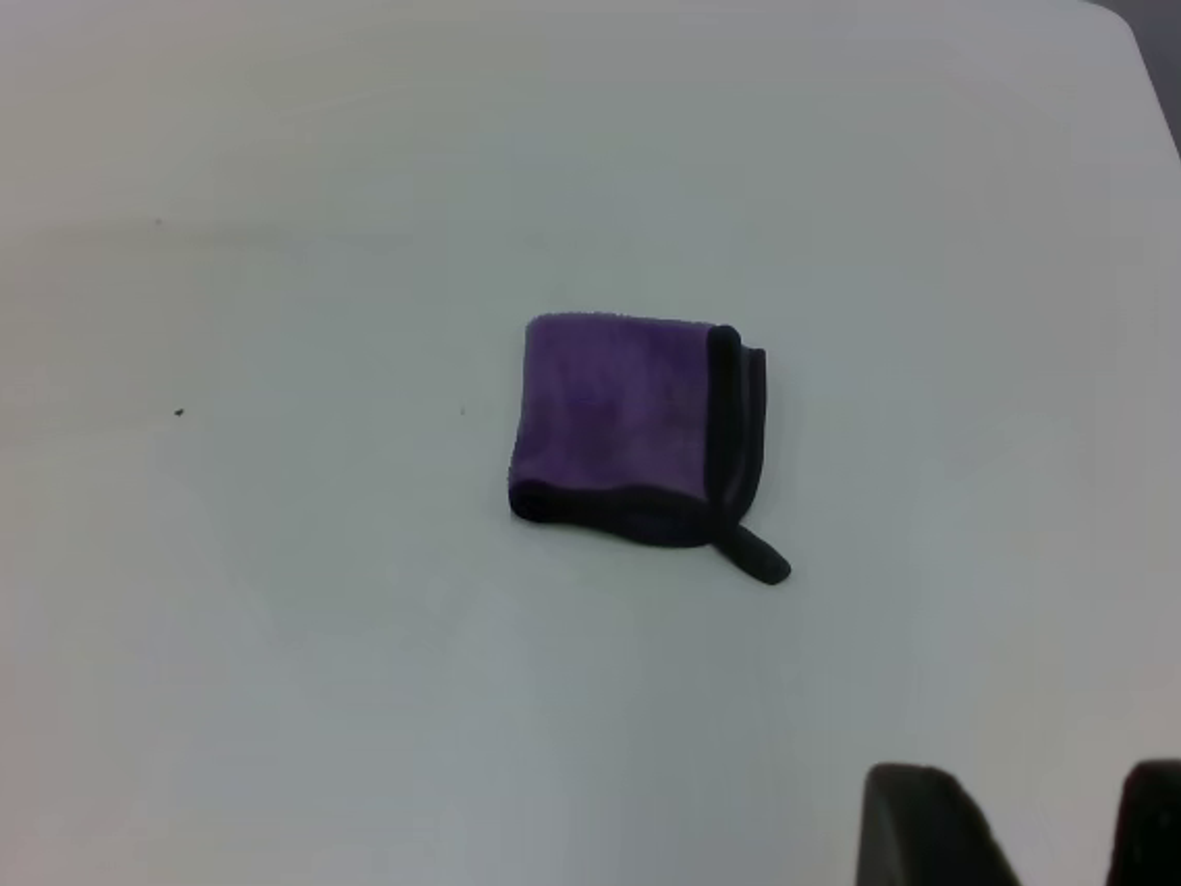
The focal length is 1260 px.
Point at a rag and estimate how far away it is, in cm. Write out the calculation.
Location: (634, 426)
Opposite edges: (518, 427), (763, 456)
Apparent size = √((763 − 518)² + (456 − 427)²) = 247 px
Actual size ≈ 11.2 cm
Depth = focal length × actual size / apparent size = 1260 × 11.2 / 247 = 57.1 cm
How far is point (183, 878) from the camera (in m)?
0.474
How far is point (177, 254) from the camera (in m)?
0.647
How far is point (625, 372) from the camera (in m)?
0.582
